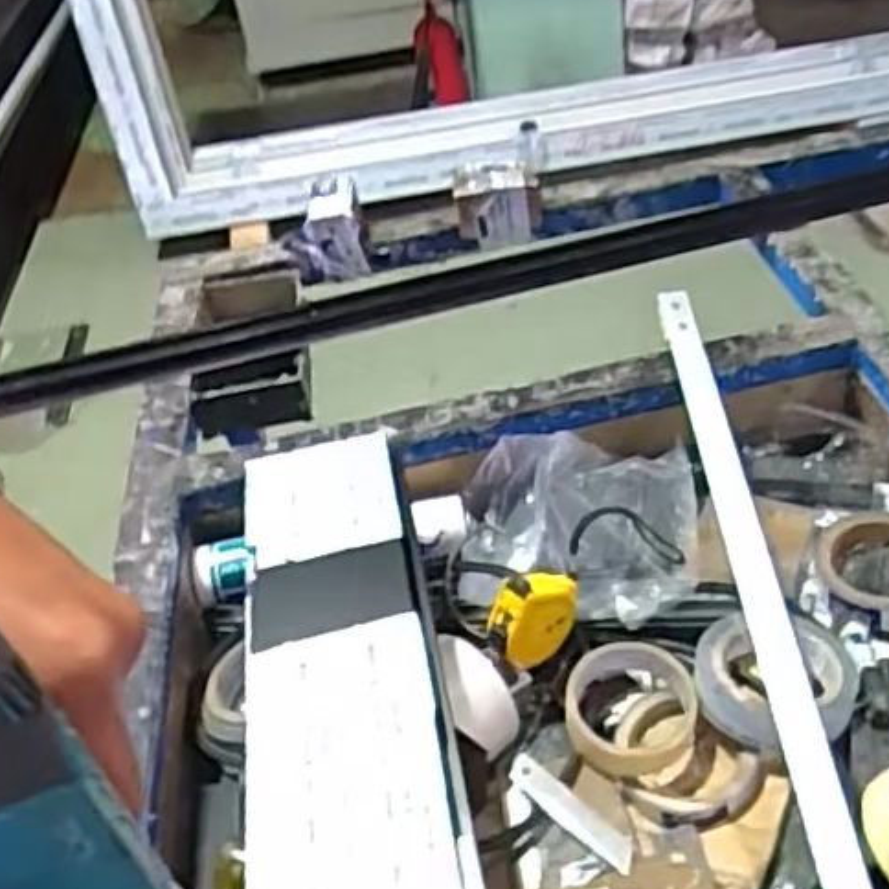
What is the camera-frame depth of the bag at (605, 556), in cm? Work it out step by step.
Edge pixels: (463, 542), (697, 542)
Actual size parallel to the image plane ≈ 18.4 cm
Size in pixels = 697 − 463 = 234 px
Focal length ≈ 1040 px
Distance from the camera = focal length × actual size ÷ size in pixels = 1040 × 18.4 ÷ 234 = 81.8 cm
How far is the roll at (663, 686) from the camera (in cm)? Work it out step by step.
Edge pixels: (631, 641), (631, 779)
Actual size parallel to the image plane ≈ 9.3 cm
Size in pixels = 779 − 641 = 138 px
Distance from the camera = focal length × actual size ÷ size in pixels = 1040 × 9.3 ÷ 138 = 70.1 cm
